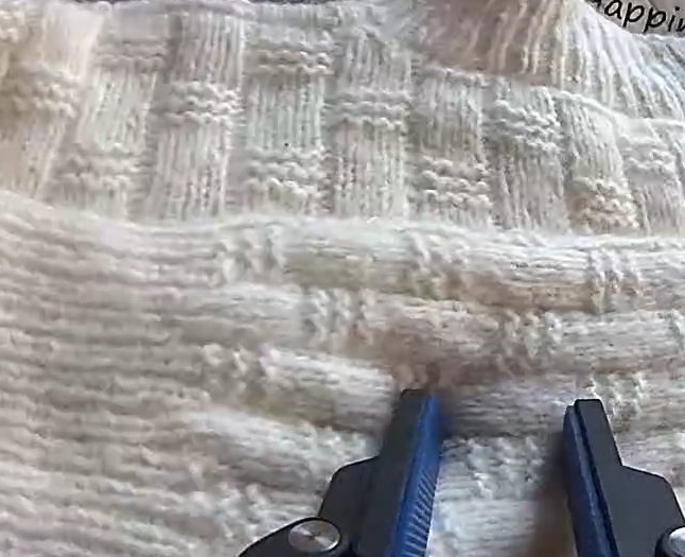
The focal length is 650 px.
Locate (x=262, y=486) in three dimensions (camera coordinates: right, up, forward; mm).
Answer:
(-15, -35, 109)

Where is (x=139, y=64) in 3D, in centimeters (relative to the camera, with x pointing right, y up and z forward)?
(-5.2, 5.0, 14.9)

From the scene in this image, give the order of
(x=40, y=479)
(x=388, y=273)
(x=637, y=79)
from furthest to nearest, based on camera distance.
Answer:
1. (x=637, y=79)
2. (x=388, y=273)
3. (x=40, y=479)

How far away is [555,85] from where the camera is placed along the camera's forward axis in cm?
16.7

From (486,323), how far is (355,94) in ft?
0.218

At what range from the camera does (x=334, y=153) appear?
0.147 metres

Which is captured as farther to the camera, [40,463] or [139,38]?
[139,38]

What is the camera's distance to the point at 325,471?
0.111 metres

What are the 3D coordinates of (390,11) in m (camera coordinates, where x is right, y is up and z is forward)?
(0.011, 0.073, 0.168)

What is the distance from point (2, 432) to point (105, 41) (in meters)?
0.095

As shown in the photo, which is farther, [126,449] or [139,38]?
[139,38]

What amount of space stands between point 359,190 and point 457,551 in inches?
3.09

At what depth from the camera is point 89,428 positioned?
0.111 meters

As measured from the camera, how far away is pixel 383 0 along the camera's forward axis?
169 mm

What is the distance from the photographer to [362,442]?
0.375 feet

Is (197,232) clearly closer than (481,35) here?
Yes

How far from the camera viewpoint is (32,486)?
104 millimetres

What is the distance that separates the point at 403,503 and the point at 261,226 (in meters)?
0.064

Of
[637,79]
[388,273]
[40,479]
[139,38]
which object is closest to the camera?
[40,479]

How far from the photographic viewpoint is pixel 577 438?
0.344 ft

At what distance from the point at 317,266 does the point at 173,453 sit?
45 millimetres

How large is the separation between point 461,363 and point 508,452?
20mm

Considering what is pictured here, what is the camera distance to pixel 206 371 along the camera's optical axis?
11.5 centimetres
